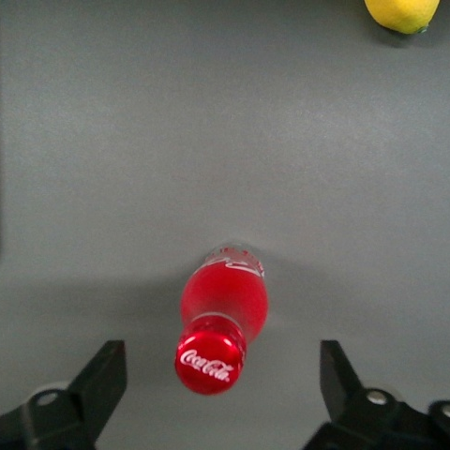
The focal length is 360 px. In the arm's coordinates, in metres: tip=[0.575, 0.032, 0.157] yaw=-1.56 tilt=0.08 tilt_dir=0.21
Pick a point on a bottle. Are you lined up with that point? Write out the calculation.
Bottle: pixel (223, 299)
Going straight down, the gripper lands at: (218, 349)
Offset right in the image ≈ -0.001 m
Offset up in the image ≈ 0.011 m
Image right, in the arm's axes = (cos(yaw), sin(yaw)) = (cos(-1.56), sin(-1.56)) = (0.011, -1.000)
Image up, in the arm's axes = (-sin(yaw), cos(yaw)) = (1.000, 0.011)
Move = offset right × image right + offset up × image up = -0.001 × (0.011, -1.000) + 0.011 × (1.000, 0.011) = (0.011, 0.001) m
Goal = tip + move = (0.575, 0.032) + (0.011, 0.001) = (0.586, 0.033) m
Distance to move = √(0.011² + 0.001²) = 0.011 m
Lined up (within 0.02 m)? 0.011 < 0.02, so yes
